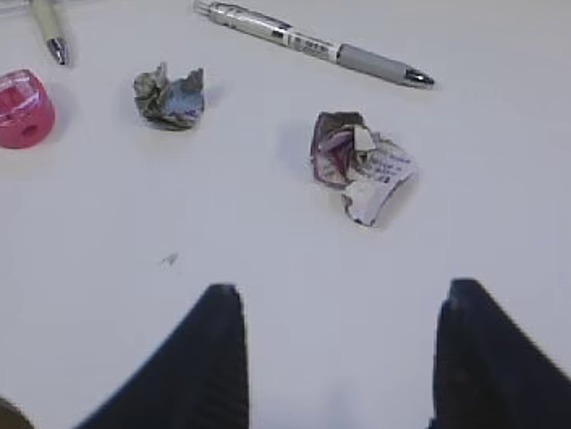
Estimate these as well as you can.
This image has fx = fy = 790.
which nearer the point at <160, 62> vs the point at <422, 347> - the point at <422, 347>
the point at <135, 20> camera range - 47 centimeters
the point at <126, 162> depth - 41 centimeters
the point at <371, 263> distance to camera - 37 centimeters
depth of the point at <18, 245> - 39 centimeters
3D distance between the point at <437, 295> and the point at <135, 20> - 24 centimeters
